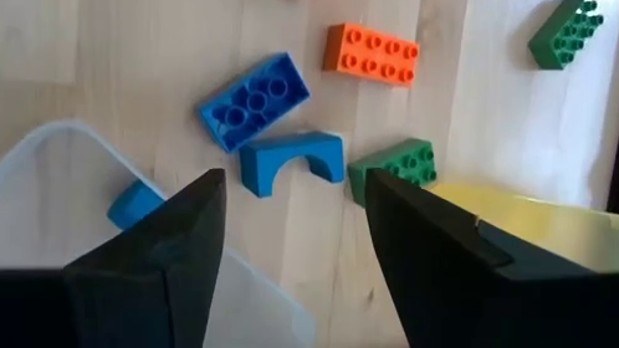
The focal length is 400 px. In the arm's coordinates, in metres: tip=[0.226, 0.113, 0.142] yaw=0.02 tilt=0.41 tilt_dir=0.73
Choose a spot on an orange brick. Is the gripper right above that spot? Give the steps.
Orange brick: pixel (371, 52)
Going straight down, the gripper lands at: (200, 131)
Gap right in the picture ≈ 0.113 m
Gap up in the picture ≈ 0.051 m
Picture right, in the arm's axes = (cos(yaw), sin(yaw)) = (cos(0.02), sin(0.02)) = (1.000, 0.020)
Picture up, in the arm's axes = (-sin(yaw), cos(yaw)) = (-0.020, 1.000)
Move = gap right × picture right + gap up × picture up = 0.113 × (1.000, 0.020) + 0.051 × (-0.020, 1.000) = (0.112, 0.053) m
New position = tip + move = (0.226, 0.113) + (0.112, 0.053) = (0.338, 0.166) m
Length of the move = √(0.112² + 0.053²) = 0.124 m
Lined up (within 0.02 m)? 0.124 ≥ 0.02, so no
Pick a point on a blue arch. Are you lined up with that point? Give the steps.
Blue arch: pixel (288, 147)
Going straight down, the gripper lands at: (200, 131)
Gap right in the picture ≈ 0.050 m
Gap up in the picture ≈ -0.009 m
Picture right, in the arm's axes = (cos(yaw), sin(yaw)) = (cos(0.02), sin(0.02)) = (1.000, 0.020)
Picture up, in the arm's axes = (-sin(yaw), cos(yaw)) = (-0.020, 1.000)
Move = gap right × picture right + gap up × picture up = 0.050 × (1.000, 0.020) + (-0.009) × (-0.020, 1.000) = (0.050, -0.008) m
New position = tip + move = (0.226, 0.113) + (0.050, -0.008) = (0.276, 0.105) m
Length of the move = √(0.050² + (-0.008)²) = 0.051 m
Lined up (within 0.02 m)? 0.051 ≥ 0.02, so no
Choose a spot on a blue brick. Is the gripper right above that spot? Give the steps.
Blue brick: pixel (252, 101)
Going straight down, the gripper lands at: (200, 131)
Gap right in the picture ≈ 0.029 m
Gap up in the picture ≈ 0.019 m
Picture right, in the arm's axes = (cos(yaw), sin(yaw)) = (cos(0.02), sin(0.02)) = (1.000, 0.020)
Picture up, in the arm's axes = (-sin(yaw), cos(yaw)) = (-0.020, 1.000)
Move = gap right × picture right + gap up × picture up = 0.029 × (1.000, 0.020) + 0.019 × (-0.020, 1.000) = (0.029, 0.020) m
New position = tip + move = (0.226, 0.113) + (0.029, 0.020) = (0.255, 0.133) m
Length of the move = √(0.029² + 0.020²) = 0.035 m
Lined up (within 0.02 m)? 0.035 ≥ 0.02, so no
